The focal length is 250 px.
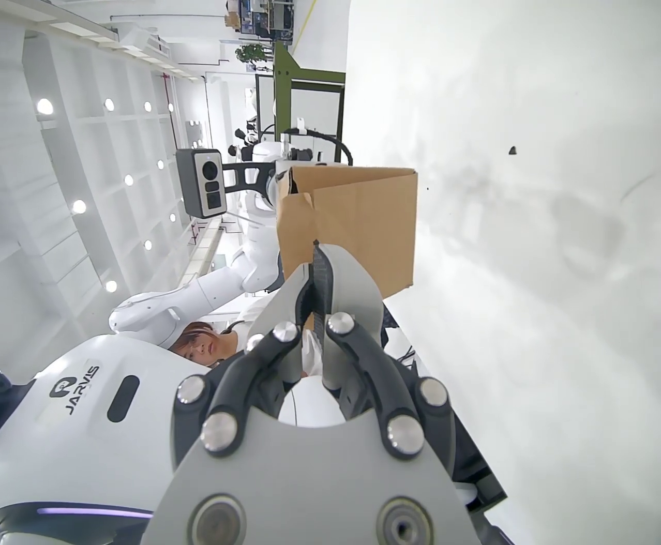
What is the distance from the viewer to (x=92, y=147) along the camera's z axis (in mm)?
3482

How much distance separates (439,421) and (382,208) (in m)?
0.125

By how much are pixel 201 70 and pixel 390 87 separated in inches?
254.56

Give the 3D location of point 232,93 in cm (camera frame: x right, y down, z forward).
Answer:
(-207.6, -378.2, 479.5)

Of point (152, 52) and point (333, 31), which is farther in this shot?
point (152, 52)

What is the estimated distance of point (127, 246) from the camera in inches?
168.66

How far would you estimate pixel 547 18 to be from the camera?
0.147m

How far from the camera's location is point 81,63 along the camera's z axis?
10.078 ft

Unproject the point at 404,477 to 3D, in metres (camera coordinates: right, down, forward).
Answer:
(0.016, 0.043, 0.051)

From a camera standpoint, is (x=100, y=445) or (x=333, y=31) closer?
(x=100, y=445)

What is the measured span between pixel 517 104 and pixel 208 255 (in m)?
6.547

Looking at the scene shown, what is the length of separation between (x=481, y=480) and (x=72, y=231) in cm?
532.4

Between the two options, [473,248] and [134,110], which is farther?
[134,110]

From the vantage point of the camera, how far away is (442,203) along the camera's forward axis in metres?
0.295

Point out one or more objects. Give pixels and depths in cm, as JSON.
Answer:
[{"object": "carton", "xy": [361, 221], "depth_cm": 15.5}]

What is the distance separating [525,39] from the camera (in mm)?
167

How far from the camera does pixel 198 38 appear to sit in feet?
10.663

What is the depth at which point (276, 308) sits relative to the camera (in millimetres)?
98
